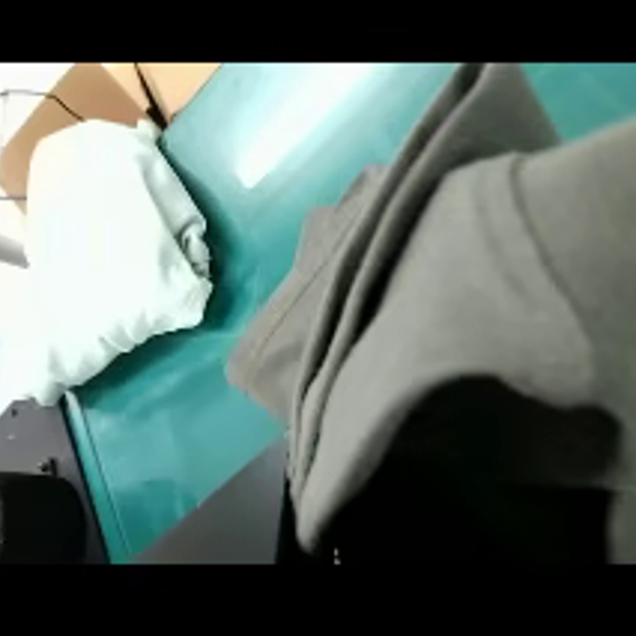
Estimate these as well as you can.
the point at (64, 189) range from camera: 559 mm.
closest between the point at (335, 165) and the point at (550, 82): The point at (550, 82).
the point at (64, 434) depth estimate: 568 mm.
distance between the point at (135, 506) and the point at (31, 356): 152 mm.
the point at (64, 434) to the point at (64, 189) straight line: 206 mm.
distance camera to the point at (135, 506): 506 mm.
the point at (31, 356) camera distance: 546 mm.
